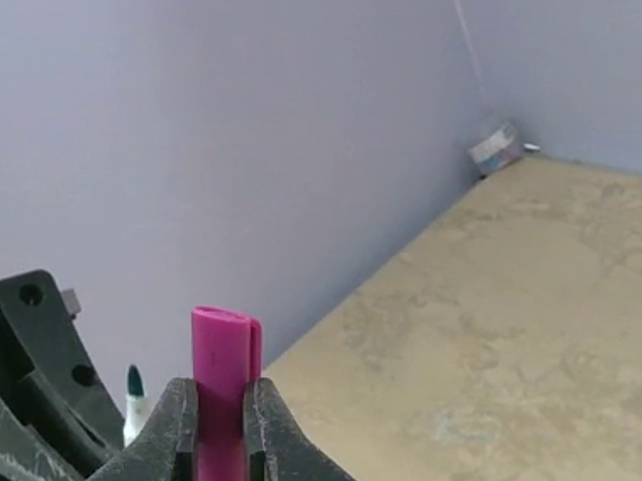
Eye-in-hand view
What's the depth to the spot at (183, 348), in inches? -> 30.2 in
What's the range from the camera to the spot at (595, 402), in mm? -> 593 mm
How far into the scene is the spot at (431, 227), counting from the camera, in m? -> 0.875 m
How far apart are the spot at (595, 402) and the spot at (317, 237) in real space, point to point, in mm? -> 353 mm
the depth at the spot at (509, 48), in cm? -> 85.9 cm
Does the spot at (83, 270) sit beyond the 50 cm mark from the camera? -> Yes
